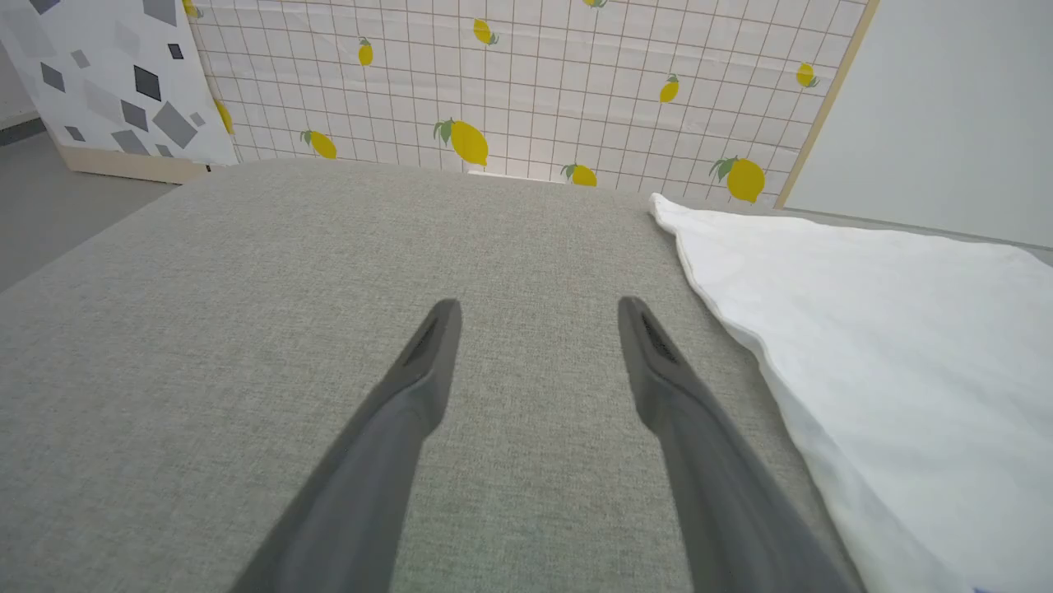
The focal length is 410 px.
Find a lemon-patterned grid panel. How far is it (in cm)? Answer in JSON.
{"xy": [526, 83], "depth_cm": 78.6}
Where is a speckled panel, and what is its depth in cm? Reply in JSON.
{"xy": [107, 83], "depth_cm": 87.6}
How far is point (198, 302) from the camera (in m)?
0.227
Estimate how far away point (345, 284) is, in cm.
24.4
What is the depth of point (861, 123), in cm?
89.8
